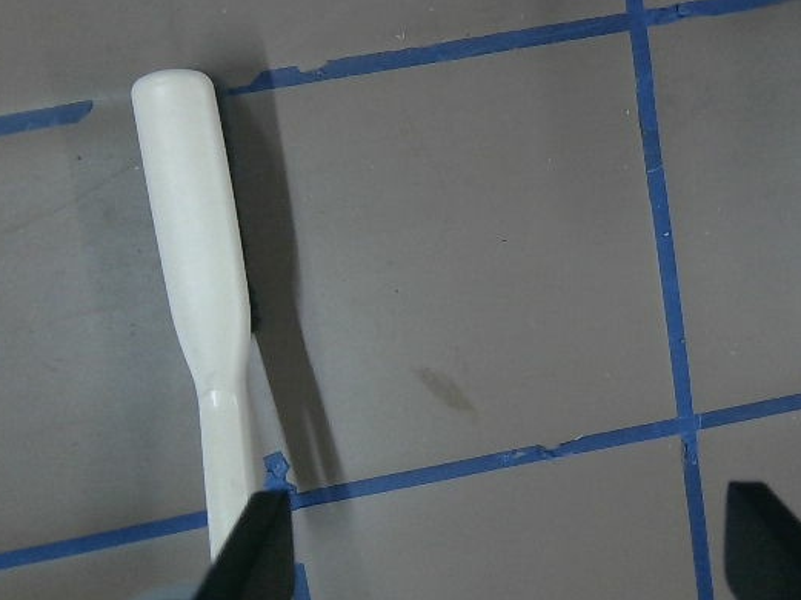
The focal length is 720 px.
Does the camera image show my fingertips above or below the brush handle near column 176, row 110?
below
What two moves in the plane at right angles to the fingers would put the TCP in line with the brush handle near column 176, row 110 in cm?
left: 14.3 cm, up: 10.1 cm
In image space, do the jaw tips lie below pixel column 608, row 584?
no
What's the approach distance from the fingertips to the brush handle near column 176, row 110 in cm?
about 19.2 cm
